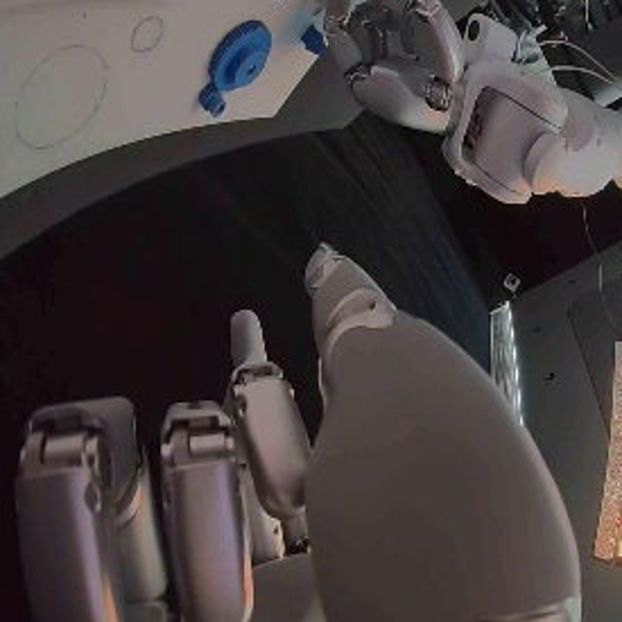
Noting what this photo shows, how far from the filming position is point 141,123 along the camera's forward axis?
24.0 centimetres

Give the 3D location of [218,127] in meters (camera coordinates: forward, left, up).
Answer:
(0.375, 0.122, 0.195)

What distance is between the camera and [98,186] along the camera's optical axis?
271mm

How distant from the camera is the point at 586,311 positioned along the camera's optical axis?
1745 mm

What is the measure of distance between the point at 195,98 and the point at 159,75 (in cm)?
6.5

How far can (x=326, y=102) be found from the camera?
56.7 cm

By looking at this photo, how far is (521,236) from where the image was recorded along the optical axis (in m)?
2.320

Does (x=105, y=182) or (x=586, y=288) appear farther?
(x=586, y=288)

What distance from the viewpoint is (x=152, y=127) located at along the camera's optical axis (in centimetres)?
25.8

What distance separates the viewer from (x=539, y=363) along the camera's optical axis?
1848mm

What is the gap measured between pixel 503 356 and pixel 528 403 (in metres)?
0.531

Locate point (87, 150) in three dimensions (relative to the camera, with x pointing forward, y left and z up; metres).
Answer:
(0.209, 0.186, 0.113)

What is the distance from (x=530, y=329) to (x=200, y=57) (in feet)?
8.867

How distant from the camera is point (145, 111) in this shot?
233 mm

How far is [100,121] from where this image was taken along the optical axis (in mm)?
197

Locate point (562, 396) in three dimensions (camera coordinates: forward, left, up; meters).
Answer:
(1.523, -1.624, -0.388)

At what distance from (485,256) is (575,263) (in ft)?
2.840

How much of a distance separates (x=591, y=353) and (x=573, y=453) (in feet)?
2.136

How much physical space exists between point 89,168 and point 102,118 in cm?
6.2
